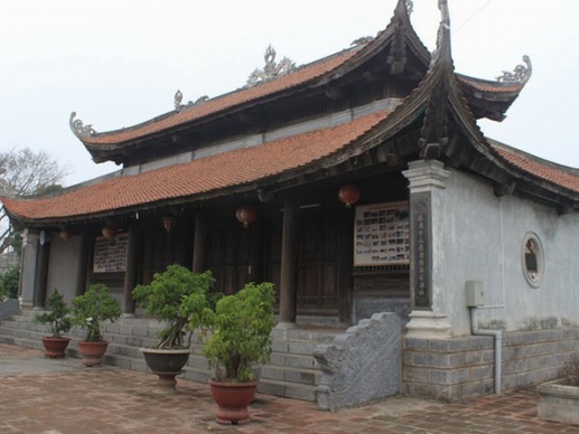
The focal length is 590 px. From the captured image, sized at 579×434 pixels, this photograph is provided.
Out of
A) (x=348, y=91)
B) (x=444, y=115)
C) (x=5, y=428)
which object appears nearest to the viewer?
(x=5, y=428)

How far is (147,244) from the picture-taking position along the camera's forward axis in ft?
47.3

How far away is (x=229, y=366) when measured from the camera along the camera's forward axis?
640cm

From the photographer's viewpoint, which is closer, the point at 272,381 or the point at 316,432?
the point at 316,432

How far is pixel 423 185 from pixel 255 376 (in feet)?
10.7

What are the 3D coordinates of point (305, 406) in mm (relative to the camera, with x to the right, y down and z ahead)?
(184, 2232, 6926)

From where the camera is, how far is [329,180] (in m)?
8.64

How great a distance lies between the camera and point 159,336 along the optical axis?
26.9 ft

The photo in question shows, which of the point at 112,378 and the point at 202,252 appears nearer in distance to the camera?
the point at 112,378

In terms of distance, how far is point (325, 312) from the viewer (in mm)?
10359

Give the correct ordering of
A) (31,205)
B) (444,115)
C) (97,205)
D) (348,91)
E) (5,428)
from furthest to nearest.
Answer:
(31,205) → (97,205) → (348,91) → (444,115) → (5,428)

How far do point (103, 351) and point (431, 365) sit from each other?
237 inches

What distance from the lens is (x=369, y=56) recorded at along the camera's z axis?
9.90 m

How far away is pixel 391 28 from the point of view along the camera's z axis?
946 centimetres

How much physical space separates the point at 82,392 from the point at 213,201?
395 cm

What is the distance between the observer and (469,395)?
7529mm

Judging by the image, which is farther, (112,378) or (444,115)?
(112,378)

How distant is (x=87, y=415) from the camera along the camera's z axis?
20.8 ft

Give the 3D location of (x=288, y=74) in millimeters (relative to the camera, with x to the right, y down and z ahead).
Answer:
(-28, -3540, 14601)

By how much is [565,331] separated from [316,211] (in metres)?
4.68

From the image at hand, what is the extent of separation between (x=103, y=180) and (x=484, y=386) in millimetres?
12549

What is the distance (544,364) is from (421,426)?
432 cm

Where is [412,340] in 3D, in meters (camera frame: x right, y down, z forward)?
(1.54, 1.55, 7.38)
